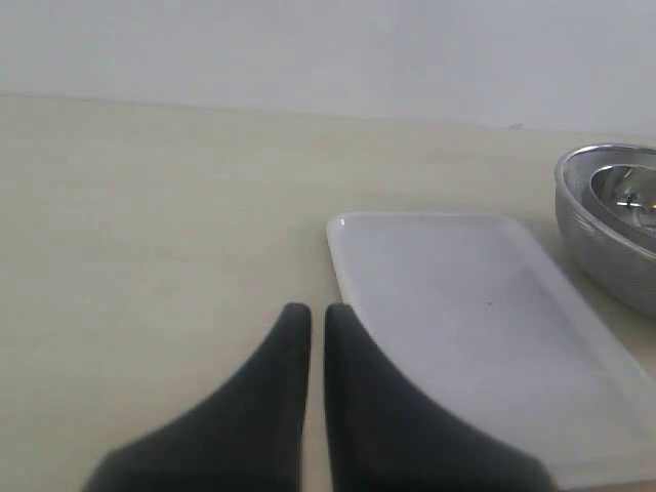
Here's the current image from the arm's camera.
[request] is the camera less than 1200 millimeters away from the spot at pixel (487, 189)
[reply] yes
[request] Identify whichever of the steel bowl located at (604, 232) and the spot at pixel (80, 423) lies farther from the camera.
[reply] the steel bowl located at (604, 232)
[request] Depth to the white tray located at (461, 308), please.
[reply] 368 millimeters
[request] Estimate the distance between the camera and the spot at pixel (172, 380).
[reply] 291 millimeters
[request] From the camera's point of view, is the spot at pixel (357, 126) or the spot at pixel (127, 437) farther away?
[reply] the spot at pixel (357, 126)
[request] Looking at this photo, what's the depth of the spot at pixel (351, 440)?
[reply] 63 millimeters
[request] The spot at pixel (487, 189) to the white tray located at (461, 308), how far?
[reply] 203 millimeters
